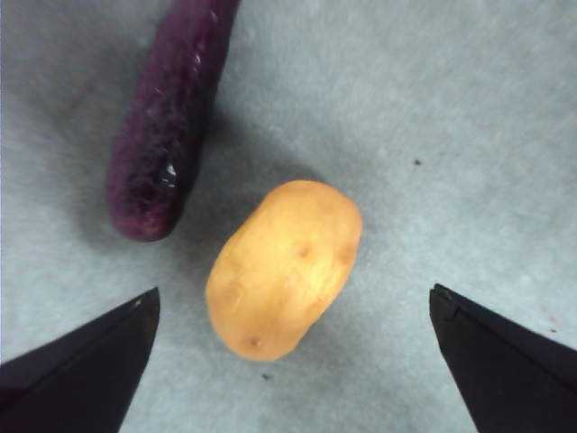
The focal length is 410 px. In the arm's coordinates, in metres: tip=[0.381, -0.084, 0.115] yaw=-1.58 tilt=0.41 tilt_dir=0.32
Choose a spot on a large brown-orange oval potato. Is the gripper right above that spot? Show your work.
Large brown-orange oval potato: pixel (281, 270)
Where the gripper would land: (310, 280)
Offset right in the image ≈ -0.013 m
Offset up in the image ≈ 0.004 m
Image right, in the arm's axes = (cos(yaw), sin(yaw)) = (cos(-1.58), sin(-1.58)) = (-0.009, -1.000)
Image up, in the arm's axes = (-sin(yaw), cos(yaw)) = (1.000, -0.009)
Move = offset right × image right + offset up × image up = -0.013 × (-0.009, -1.000) + 0.004 × (1.000, -0.009) = (0.004, 0.013) m
New position = tip + move = (0.381, -0.084) + (0.004, 0.013) = (0.385, -0.071) m
Distance to move = √(0.004² + 0.013²) = 0.014 m
Lined up (within 0.02 m)? 0.014 < 0.02, so yes
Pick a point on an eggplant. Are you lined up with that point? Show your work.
Eggplant: pixel (153, 169)
Where the gripper would land: (310, 280)
Offset right in the image ≈ -0.079 m
Offset up in the image ≈ 0.053 m
Image right, in the arm's axes = (cos(yaw), sin(yaw)) = (cos(-1.58), sin(-1.58)) = (-0.009, -1.000)
Image up, in the arm's axes = (-sin(yaw), cos(yaw)) = (1.000, -0.009)
Move = offset right × image right + offset up × image up = -0.079 × (-0.009, -1.000) + 0.053 × (1.000, -0.009) = (0.054, 0.079) m
New position = tip + move = (0.381, -0.084) + (0.054, 0.079) = (0.435, -0.005) m
Distance to move = √(0.054² + 0.079²) = 0.096 m
Lined up (within 0.02 m)? 0.096 ≥ 0.02, so no
